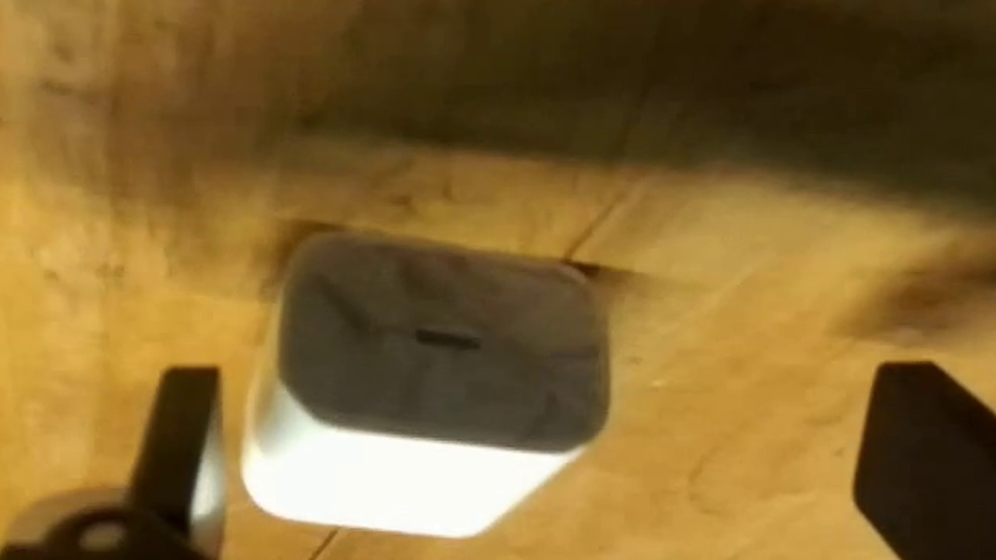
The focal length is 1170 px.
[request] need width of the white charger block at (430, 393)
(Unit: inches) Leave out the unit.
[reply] 1.7
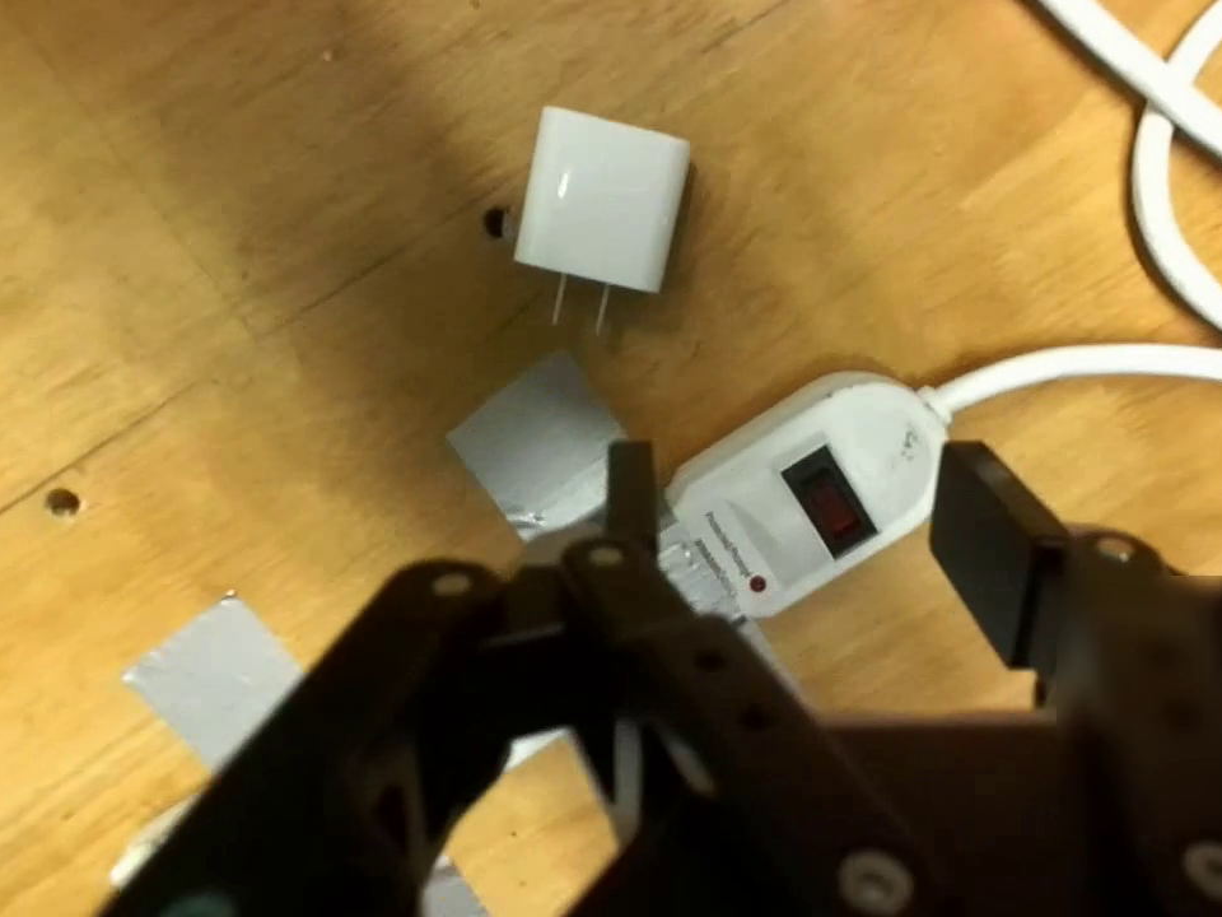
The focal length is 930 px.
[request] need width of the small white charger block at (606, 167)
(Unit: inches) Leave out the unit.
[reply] 1.6
